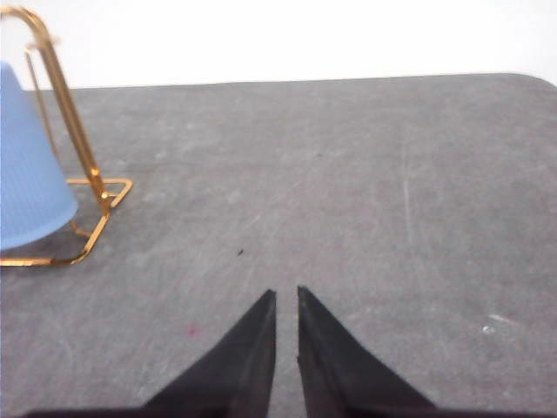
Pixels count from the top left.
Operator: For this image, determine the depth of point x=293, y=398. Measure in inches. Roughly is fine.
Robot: 8 inches
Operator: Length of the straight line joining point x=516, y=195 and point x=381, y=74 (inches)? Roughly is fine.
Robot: 14 inches
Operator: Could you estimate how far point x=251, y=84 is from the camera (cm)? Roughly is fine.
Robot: 66 centimeters
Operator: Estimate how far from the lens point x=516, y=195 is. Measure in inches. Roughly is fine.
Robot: 14 inches
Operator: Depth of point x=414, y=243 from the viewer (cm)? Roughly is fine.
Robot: 31 centimeters
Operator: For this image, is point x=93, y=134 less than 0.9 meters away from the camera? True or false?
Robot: true
